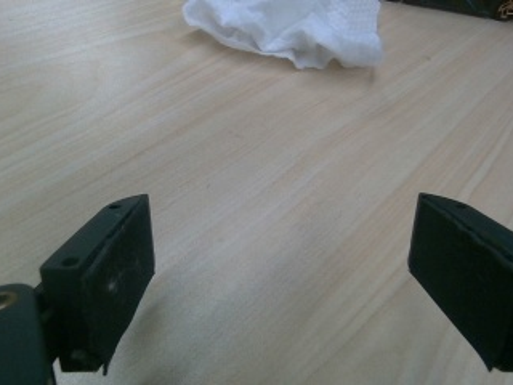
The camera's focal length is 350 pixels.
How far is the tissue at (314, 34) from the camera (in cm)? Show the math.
True span ≈ 9.0 cm
Edges: (210, 34), (377, 34)
Span in the image = 377 - 210 = 167 px
Depth = focal length × true span / span in the image = 350 × 9.0 / 167 = 18.9 cm
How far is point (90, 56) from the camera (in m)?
0.171
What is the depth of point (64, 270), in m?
0.062
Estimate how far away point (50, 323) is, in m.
0.063
